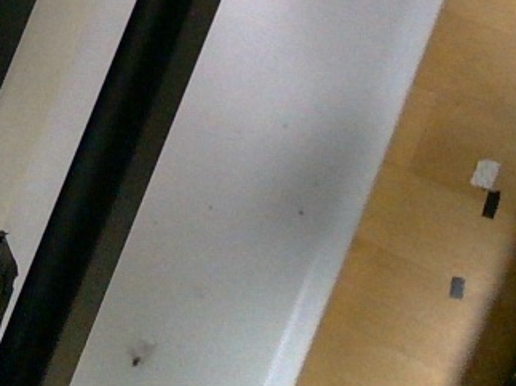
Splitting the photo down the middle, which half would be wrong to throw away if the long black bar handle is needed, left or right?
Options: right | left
left
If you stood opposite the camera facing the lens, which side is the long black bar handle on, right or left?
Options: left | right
right
